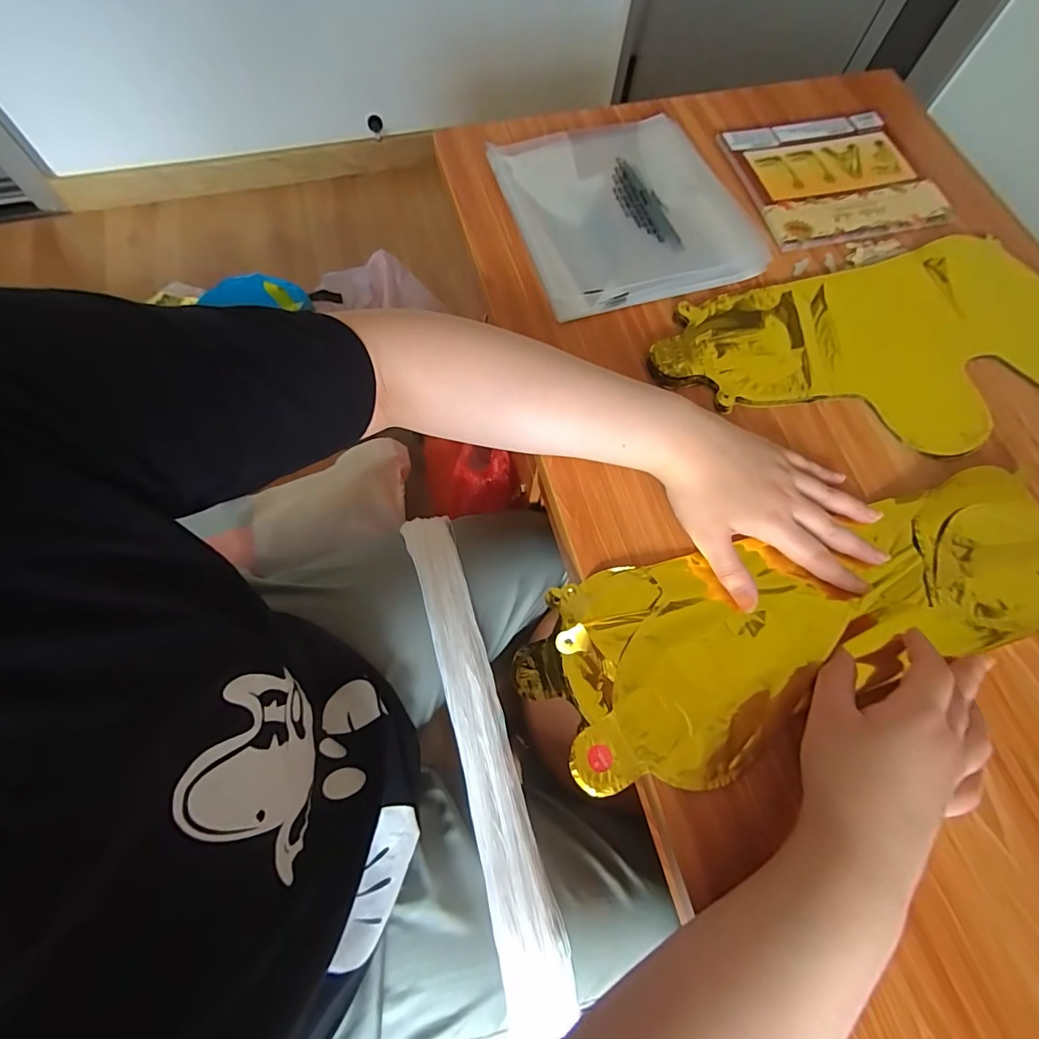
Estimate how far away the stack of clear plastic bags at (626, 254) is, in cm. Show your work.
Edge pixels: (488, 146), (769, 261)
True span: about 28.8 cm
Apparent span = sqrt((769 - 488)^2 + (261 - 146)^2) = 304 px
Focal length: about 470 px
Distance = focal length * true span / apparent span = 470 * 28.8 / 304 = 44.5 cm
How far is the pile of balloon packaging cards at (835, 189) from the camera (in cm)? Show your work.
Edge pixels: (719, 135), (949, 217)
True span: about 24.8 cm
Apparent span = sqrt((949 - 719)^2 + (217 - 135)^2) = 244 px
Distance = focal length * true span / apparent span = 470 * 24.8 / 244 = 47.8 cm
